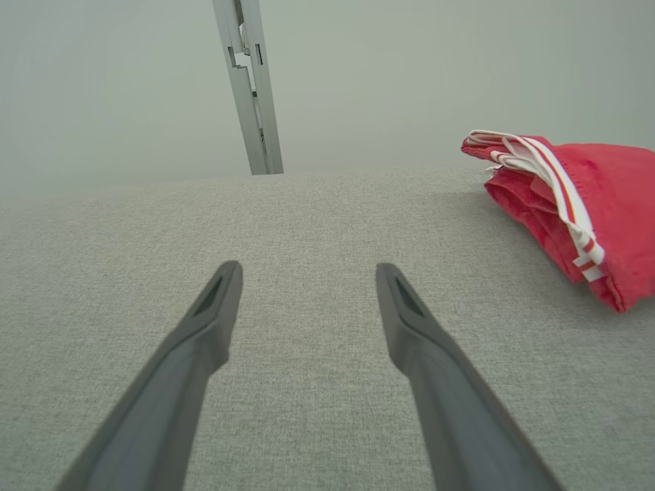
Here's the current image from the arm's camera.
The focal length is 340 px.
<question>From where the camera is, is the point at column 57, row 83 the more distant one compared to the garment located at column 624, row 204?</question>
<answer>yep</answer>
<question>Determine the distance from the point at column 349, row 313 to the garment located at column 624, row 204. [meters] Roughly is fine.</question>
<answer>Roughly 0.19 m in a straight line.</answer>
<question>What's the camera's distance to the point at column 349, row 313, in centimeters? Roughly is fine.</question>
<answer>Around 23 cm.</answer>
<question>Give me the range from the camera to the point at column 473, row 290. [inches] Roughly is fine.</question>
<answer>The camera is 10 in from the point at column 473, row 290.</answer>
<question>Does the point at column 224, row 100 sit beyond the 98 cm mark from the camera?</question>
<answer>nope</answer>
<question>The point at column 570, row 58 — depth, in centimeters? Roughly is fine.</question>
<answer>Somewhere near 64 cm.</answer>
